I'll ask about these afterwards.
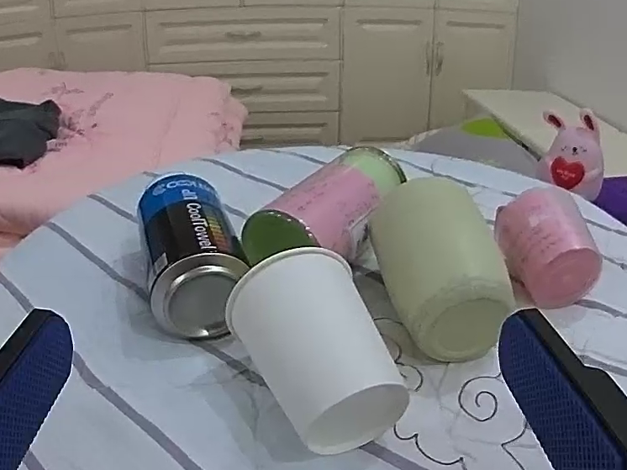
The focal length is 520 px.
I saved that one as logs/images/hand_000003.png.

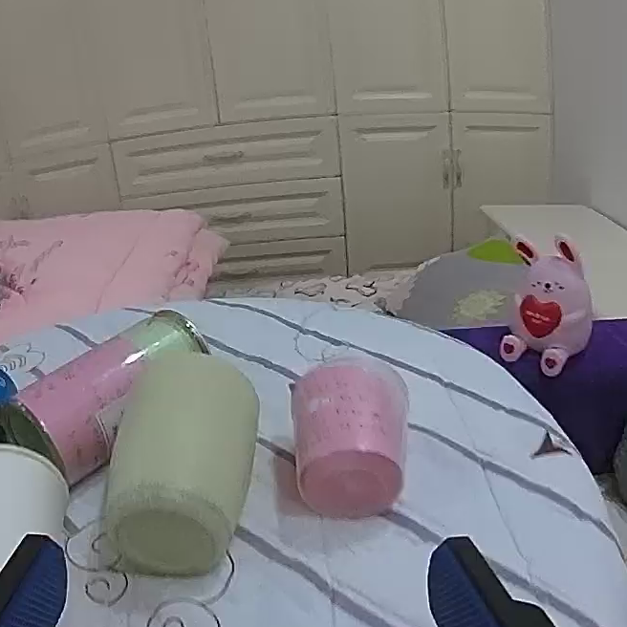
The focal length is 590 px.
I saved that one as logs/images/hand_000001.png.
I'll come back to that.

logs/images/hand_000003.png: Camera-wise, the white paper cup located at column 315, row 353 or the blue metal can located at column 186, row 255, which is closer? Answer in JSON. {"estimate": "white paper cup"}
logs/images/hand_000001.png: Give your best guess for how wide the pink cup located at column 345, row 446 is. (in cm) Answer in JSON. {"estimate_cm": 5.9}
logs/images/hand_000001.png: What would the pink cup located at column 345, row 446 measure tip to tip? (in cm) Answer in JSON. {"estimate_cm": 9.1}
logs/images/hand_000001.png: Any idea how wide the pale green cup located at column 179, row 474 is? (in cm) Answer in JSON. {"estimate_cm": 7.0}
